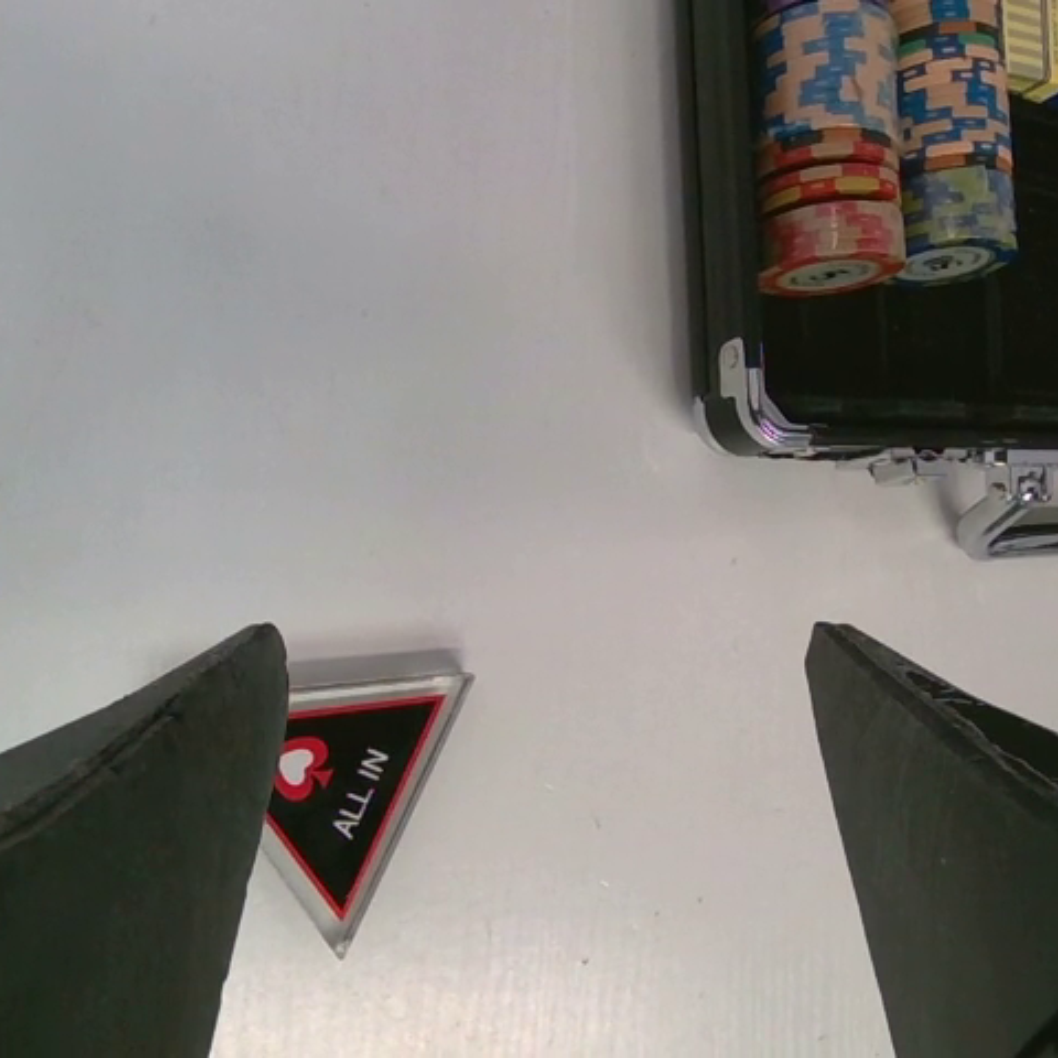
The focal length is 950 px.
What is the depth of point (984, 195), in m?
0.255
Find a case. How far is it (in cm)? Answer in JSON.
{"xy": [1017, 373], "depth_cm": 30.4}
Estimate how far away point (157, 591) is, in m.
0.208
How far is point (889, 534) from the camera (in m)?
0.299
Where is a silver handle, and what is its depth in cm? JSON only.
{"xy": [1003, 523], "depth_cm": 29.2}
